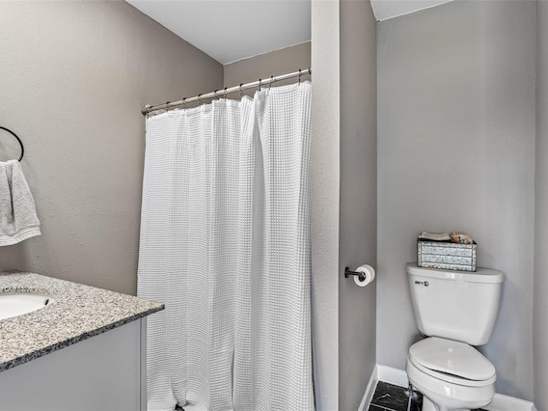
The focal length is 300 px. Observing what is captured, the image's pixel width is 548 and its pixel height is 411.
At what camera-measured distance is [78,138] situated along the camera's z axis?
153 centimetres

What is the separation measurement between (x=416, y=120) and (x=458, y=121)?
24 centimetres

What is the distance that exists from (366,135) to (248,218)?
0.87m

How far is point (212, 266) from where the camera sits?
153 cm

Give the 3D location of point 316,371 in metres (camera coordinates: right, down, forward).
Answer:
(0.19, 0.73, 1.31)

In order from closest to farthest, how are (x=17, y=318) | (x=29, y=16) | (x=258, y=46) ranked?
1. (x=17, y=318)
2. (x=29, y=16)
3. (x=258, y=46)

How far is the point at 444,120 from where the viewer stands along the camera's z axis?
191cm

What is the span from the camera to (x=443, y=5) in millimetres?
1914

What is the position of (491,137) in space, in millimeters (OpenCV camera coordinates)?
(1278, -400, 1795)

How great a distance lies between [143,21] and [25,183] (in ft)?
4.19

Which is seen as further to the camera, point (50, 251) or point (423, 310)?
point (423, 310)

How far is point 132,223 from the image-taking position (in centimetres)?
180

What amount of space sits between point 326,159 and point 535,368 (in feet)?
5.39

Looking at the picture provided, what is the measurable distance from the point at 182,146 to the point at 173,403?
146 cm

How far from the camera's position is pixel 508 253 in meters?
1.74

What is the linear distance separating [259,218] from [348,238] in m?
0.44

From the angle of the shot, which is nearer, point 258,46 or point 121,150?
point 121,150

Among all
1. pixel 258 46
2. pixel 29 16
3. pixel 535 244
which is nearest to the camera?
pixel 29 16

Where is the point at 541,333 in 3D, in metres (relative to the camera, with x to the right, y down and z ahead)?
(1.36, 0.65, 1.56)

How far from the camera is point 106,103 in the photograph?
165 centimetres

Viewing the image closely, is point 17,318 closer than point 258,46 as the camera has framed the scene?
Yes

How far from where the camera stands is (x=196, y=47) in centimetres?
227

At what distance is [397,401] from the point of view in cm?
182
